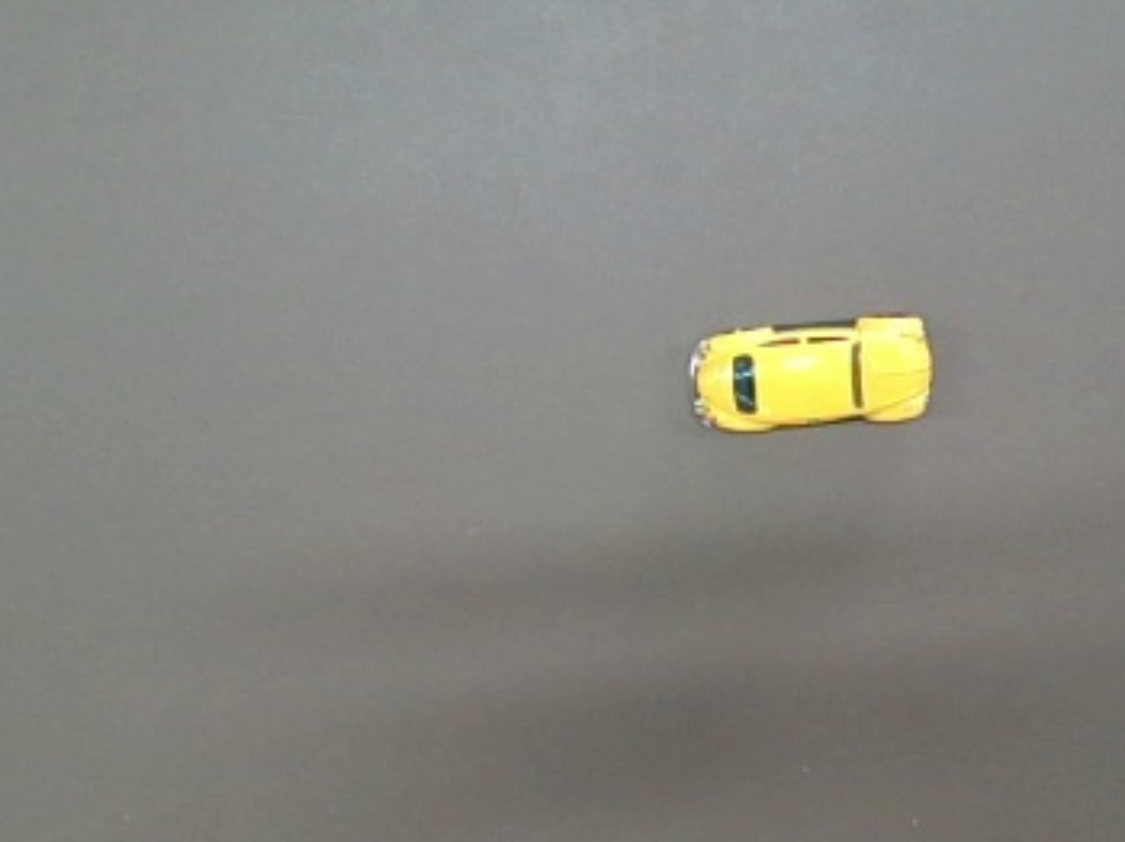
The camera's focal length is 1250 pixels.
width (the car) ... 1.7 inches.
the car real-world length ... 4.2 inches.
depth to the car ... 21.9 inches.
